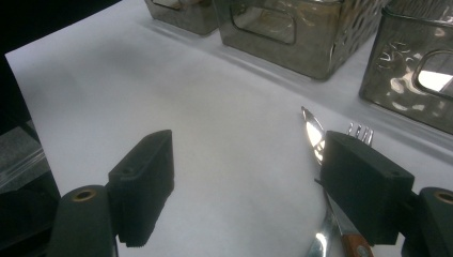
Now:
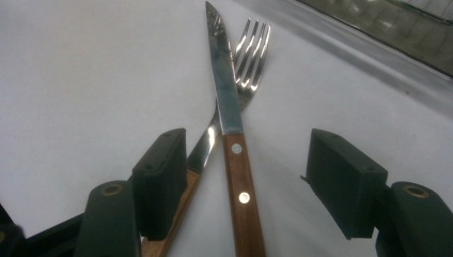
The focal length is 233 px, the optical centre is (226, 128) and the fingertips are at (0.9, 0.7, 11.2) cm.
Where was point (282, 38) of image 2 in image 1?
[380, 140]
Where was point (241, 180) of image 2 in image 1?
out of view
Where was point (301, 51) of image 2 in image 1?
[404, 155]
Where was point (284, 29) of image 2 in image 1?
[380, 133]
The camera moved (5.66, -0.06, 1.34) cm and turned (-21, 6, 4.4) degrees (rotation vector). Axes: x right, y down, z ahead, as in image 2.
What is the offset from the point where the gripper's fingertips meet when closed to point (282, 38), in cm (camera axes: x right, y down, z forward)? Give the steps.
Same point in image 1: (380, 140)
Lens distortion: small
With the camera's turn undone = (380, 140) rotated by (21, -6, -4.4) degrees = (352, 43)
Disparity in x = 352 - 282 = 70 px
Pixels from centre = 352 - 226 = 126 px
Depth = (focal length * move right - pixels from centre * move ahead) / disparity = (233 * 5.66 - 126 * 1.34) / 70 = (1318.78 - 168.84) / 70 = 1149.94 / 70 = 16.4 cm
Right of the camera = (x - centre x) * depth / focal length = (282 - 226) * 16.4 / 233 = 3.9 cm
Down from the camera = (y - centre y) * depth / focal length = (38 - 128) * 16.4 / 233 = -6.3 cm
Offset = (right, down, depth) - fingertips = (3.9, -6.3, 16.4) - (0.9, 0.7, 11.2) = (3.0, -7.0, 5.2) cm
If I closed now, would that point be between the fingertips? no
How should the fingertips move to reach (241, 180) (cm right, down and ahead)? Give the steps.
Same point in image 1: out of view, so can't triangulate
Depth by eye ~ 12.6 cm
Right of the camera = (x - centre x) * depth / focal length = (241 - 226) * 12.6 / 233 = 0.8 cm
Down from the camera = (y - centre y) * depth / focal length = (180 - 128) * 12.6 / 233 = 2.8 cm
Offset = (right, down, depth) - fingertips = (0.8, 2.8, 12.6) - (0.9, 0.7, 11.2) = (-0.1, 2.1, 1.4) cm
If I closed now, would that point be between the fingertips? no
